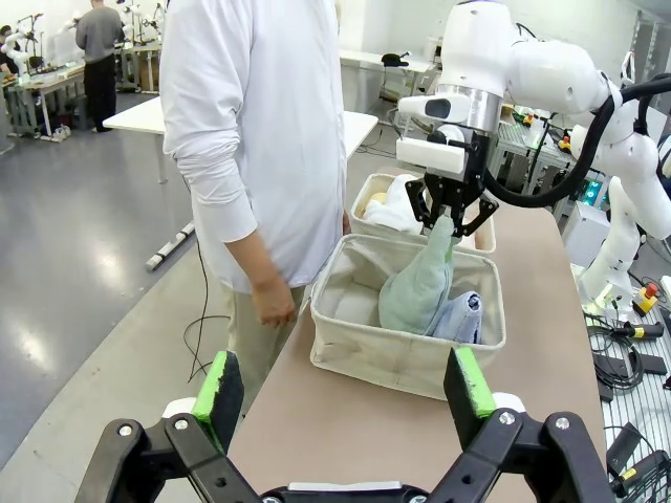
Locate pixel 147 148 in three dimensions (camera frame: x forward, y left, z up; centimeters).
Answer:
(316.0, 174.7, 100.6)

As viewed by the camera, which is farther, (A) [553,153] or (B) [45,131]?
(B) [45,131]

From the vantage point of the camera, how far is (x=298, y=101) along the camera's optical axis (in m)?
0.637

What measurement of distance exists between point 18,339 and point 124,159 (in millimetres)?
2015

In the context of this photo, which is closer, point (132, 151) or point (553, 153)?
point (553, 153)

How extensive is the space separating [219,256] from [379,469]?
518mm

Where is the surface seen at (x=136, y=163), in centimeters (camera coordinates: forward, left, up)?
(291.9, 170.8, 79.6)

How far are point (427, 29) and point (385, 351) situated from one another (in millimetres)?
4433

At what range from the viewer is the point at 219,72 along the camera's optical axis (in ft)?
1.671

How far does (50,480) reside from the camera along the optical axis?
37.63 inches

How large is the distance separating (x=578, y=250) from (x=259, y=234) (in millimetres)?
2300

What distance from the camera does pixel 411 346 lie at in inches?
19.63

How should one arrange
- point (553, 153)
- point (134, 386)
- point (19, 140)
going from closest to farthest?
point (134, 386), point (553, 153), point (19, 140)

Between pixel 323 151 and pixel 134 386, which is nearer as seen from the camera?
pixel 323 151

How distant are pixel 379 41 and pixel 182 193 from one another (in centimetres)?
273.3

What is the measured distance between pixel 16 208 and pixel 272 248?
293.3 centimetres

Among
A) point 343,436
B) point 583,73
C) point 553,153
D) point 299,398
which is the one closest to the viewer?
point 583,73

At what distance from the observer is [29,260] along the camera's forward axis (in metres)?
1.880

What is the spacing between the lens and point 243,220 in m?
0.655

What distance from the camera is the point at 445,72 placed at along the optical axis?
417 millimetres

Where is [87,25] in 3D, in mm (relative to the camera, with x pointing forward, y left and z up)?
(2481, 2261, 2111)

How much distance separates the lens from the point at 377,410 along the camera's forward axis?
53.7 cm

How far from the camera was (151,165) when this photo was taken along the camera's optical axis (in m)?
2.915
